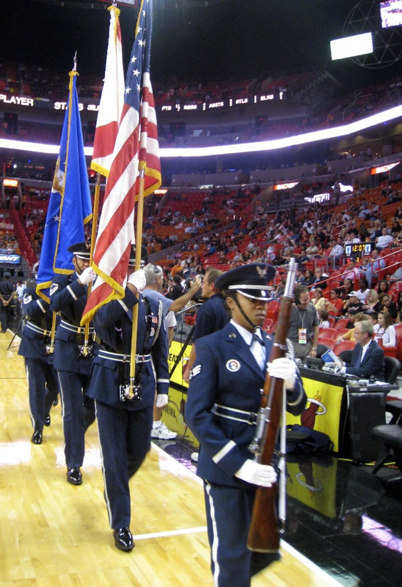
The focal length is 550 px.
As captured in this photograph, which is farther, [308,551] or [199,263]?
[199,263]

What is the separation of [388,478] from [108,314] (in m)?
3.20

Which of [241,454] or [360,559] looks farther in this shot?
[360,559]

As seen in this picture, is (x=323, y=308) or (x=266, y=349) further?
(x=323, y=308)

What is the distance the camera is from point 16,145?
1414 inches

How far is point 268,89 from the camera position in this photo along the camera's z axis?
36750 mm

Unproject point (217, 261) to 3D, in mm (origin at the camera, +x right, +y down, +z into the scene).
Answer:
(687, -1356, 22766)

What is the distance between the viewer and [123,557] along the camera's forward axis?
3.39m

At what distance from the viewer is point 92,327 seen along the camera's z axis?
4.91 meters

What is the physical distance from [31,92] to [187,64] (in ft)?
36.5

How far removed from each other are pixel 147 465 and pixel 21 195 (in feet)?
107

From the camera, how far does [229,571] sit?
221 centimetres

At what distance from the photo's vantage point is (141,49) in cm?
423

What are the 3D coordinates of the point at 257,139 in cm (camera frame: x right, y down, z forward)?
(369, -1016, 3588)

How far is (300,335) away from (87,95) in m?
35.3

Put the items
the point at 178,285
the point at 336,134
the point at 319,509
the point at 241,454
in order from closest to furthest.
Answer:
1. the point at 241,454
2. the point at 319,509
3. the point at 178,285
4. the point at 336,134

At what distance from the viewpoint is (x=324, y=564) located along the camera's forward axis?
3322 mm

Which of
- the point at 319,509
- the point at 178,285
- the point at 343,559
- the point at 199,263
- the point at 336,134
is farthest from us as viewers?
the point at 336,134

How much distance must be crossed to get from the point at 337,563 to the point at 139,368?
5.67 ft

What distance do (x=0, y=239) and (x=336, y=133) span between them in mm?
19085

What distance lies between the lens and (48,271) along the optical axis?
19.4ft

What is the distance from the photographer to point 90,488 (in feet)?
15.2

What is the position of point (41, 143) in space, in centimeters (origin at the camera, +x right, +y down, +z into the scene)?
(-1077, -1014, 3688)
